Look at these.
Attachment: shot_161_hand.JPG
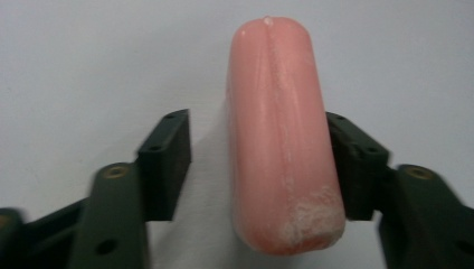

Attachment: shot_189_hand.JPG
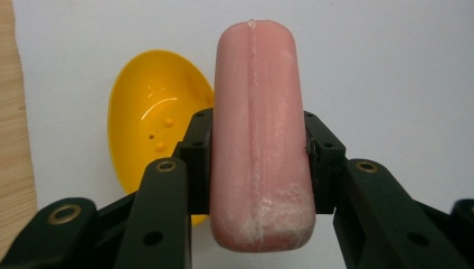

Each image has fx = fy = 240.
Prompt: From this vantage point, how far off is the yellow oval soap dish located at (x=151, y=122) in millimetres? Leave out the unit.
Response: 186

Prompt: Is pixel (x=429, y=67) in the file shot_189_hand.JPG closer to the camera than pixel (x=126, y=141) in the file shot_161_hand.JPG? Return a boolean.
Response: false

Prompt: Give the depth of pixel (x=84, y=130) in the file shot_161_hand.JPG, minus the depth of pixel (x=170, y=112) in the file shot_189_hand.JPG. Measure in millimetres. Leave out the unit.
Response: -68

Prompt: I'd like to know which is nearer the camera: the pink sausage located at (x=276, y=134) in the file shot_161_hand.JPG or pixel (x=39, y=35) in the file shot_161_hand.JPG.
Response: pink sausage located at (x=276, y=134) in the file shot_161_hand.JPG

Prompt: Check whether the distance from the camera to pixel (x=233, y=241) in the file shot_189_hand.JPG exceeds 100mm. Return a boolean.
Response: false

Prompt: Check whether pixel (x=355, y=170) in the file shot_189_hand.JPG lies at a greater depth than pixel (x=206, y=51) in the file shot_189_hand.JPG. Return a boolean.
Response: false

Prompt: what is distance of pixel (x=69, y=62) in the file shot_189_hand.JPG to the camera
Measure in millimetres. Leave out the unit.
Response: 232

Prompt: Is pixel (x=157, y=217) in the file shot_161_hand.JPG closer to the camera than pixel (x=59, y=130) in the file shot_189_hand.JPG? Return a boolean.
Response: true

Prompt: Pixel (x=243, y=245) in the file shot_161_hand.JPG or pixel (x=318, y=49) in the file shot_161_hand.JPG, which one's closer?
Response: pixel (x=243, y=245) in the file shot_161_hand.JPG

